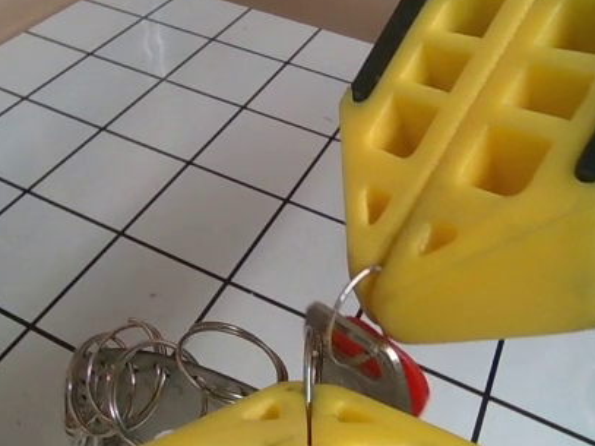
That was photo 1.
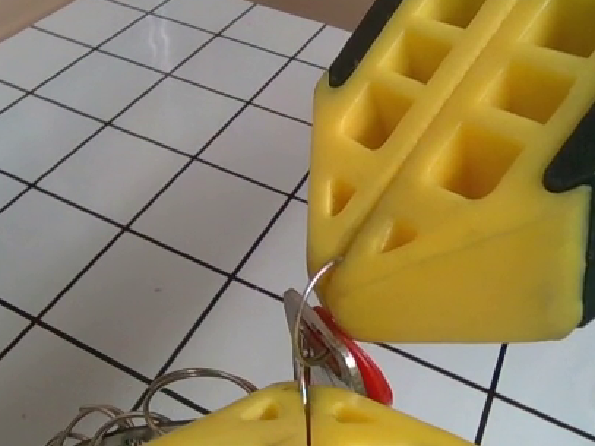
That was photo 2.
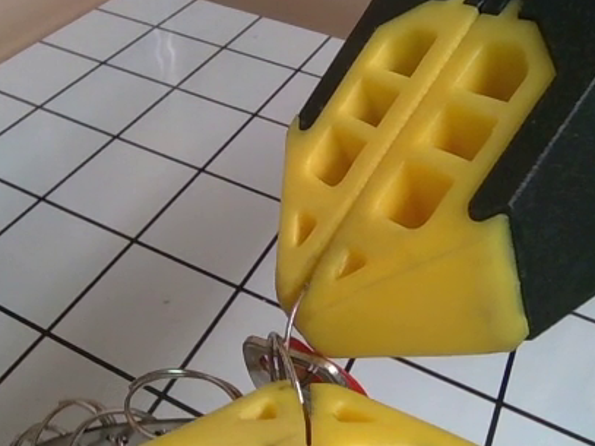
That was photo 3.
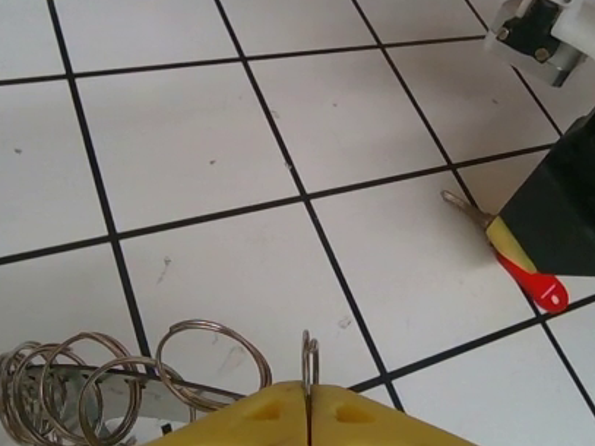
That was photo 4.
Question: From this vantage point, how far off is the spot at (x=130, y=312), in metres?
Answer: 0.252 m from the camera.

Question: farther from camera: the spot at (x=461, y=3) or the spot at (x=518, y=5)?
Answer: The spot at (x=461, y=3) is the more distant one.

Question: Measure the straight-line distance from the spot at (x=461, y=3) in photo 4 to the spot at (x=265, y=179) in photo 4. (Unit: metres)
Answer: The distance is about 0.242 m.

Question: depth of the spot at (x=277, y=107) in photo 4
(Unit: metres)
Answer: About 0.334 m from the camera.

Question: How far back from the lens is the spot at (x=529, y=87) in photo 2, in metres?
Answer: Around 0.084 m.

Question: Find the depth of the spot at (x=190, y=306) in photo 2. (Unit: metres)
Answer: Its depth is about 0.422 m.

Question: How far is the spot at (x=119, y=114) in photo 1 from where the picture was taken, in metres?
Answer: I'd estimate 0.574 m.

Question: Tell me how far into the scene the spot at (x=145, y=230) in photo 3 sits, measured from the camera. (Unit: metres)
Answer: Its depth is about 0.482 m.

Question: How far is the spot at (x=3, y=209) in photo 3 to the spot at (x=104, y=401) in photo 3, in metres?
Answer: Just about 0.211 m.

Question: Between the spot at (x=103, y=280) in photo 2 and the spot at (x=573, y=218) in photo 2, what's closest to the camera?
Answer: The closer one is the spot at (x=573, y=218) in photo 2.

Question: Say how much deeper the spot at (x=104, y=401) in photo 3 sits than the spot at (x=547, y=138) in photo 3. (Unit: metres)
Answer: That's about 0.295 m.

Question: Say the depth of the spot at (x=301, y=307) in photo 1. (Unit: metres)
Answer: It's roughly 0.430 m from the lens.

